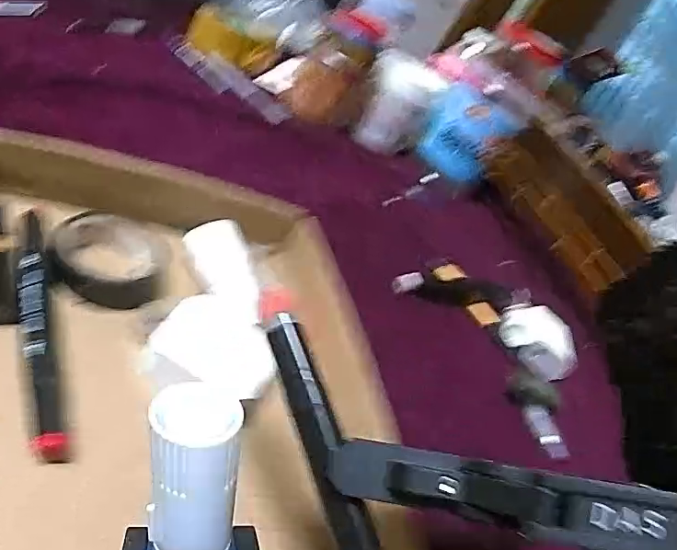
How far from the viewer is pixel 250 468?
236 millimetres

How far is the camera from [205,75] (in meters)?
0.56

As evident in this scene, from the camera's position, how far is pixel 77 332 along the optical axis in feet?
0.77

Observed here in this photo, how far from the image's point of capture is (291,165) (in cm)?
49.7

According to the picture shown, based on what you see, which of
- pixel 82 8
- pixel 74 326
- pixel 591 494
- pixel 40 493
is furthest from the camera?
pixel 82 8

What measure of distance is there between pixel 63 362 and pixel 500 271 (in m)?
0.50

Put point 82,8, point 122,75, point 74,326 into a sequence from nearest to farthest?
point 74,326 < point 122,75 < point 82,8

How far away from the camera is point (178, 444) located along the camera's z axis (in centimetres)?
7.7

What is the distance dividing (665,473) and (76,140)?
1.236ft

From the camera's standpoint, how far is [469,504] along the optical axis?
15.3 centimetres

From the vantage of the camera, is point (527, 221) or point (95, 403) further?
point (527, 221)

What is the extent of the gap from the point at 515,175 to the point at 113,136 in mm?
1276

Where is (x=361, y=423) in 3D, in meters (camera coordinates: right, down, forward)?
(0.012, 0.070, 0.266)

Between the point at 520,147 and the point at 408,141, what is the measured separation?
0.92 m

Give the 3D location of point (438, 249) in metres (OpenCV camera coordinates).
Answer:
(0.097, -0.027, 0.545)

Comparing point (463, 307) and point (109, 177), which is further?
point (463, 307)

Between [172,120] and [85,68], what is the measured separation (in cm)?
10.2

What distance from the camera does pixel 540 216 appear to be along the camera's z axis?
1.37 m

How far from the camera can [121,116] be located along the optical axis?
409mm

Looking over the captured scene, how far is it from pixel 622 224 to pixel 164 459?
4.274ft

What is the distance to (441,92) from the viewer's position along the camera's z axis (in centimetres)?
65.5

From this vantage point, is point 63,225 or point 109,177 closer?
point 63,225

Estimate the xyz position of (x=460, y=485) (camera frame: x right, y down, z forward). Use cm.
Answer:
(3.8, 5.8, 15.4)
